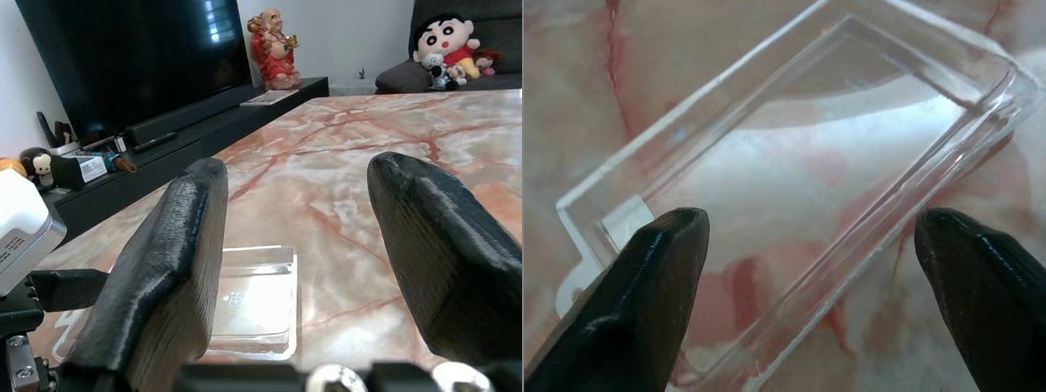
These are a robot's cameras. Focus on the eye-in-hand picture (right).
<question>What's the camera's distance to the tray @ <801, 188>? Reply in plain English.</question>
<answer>I'd say 135 millimeters.</answer>
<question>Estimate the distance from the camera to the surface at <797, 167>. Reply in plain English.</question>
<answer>Maybe 140 millimeters.</answer>
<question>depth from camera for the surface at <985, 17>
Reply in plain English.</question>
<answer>Its depth is about 156 millimeters.</answer>
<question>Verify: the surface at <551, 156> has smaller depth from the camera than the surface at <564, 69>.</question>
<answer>Yes</answer>
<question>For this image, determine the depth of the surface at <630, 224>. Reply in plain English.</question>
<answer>Depth: 141 millimeters.</answer>
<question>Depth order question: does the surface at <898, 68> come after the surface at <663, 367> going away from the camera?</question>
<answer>Yes</answer>
